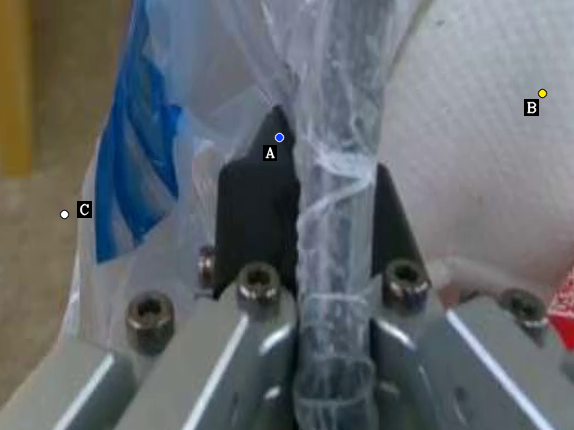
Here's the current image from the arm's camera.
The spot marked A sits five inches from the camera.
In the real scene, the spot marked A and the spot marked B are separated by three inches, point to point.
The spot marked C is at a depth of sixteen inches.
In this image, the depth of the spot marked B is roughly six inches.
